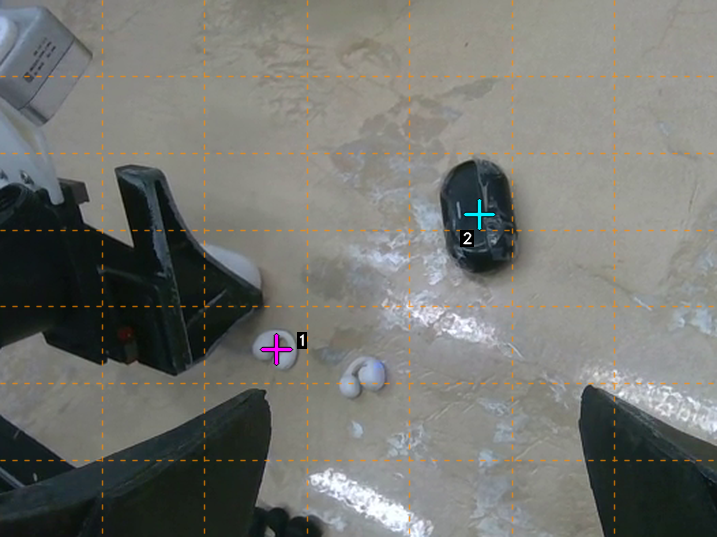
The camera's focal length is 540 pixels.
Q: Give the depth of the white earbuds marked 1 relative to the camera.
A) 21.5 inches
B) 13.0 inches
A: B
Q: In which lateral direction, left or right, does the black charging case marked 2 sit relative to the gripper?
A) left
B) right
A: B
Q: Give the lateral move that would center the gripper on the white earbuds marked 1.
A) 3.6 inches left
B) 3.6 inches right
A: A
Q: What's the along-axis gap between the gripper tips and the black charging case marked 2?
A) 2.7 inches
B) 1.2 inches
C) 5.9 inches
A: C
